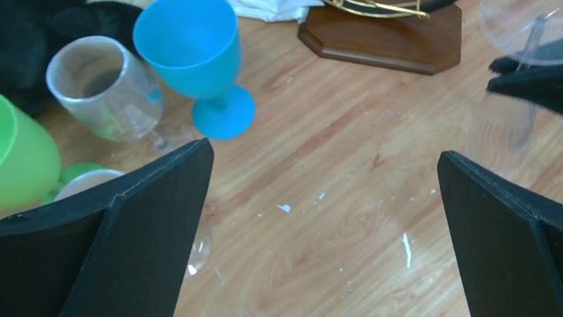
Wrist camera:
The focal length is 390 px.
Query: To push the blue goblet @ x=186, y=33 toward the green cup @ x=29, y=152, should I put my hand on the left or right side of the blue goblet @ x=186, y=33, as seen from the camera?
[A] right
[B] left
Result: [A] right
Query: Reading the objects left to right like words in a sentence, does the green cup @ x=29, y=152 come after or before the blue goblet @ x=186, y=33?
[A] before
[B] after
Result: [A] before
